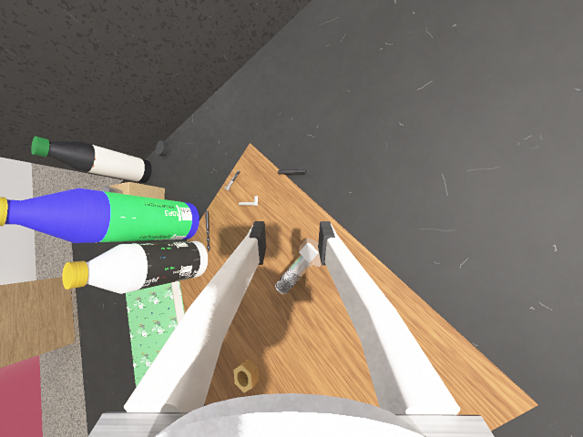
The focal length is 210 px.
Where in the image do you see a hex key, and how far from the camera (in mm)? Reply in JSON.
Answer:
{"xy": [250, 203], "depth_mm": 321}

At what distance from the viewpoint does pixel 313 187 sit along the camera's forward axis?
0.923 feet

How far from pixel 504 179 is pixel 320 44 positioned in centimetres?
27.8

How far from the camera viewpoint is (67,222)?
0.236 metres

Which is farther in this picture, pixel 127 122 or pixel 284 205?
pixel 127 122

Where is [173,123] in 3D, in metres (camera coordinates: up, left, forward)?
(0.322, 0.400, 0.701)

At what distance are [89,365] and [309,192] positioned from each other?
760 mm

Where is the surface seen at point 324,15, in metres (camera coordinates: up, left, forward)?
(0.282, -0.046, 0.288)

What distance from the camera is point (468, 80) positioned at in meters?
0.209

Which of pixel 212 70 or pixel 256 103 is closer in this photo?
pixel 256 103

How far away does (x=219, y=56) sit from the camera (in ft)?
1.814

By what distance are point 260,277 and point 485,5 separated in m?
0.399

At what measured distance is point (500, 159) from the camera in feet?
0.638

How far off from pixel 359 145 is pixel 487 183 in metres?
0.132

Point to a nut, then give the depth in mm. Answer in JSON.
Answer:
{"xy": [242, 378], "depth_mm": 305}

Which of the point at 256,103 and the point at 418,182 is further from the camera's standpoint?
the point at 256,103

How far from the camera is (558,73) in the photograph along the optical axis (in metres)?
0.180

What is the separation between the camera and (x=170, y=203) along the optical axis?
347 mm

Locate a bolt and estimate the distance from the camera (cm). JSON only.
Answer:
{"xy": [300, 266], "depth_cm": 25.3}

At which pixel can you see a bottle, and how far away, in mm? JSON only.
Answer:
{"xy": [138, 266], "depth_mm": 269}

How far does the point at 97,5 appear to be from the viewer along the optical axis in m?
0.397
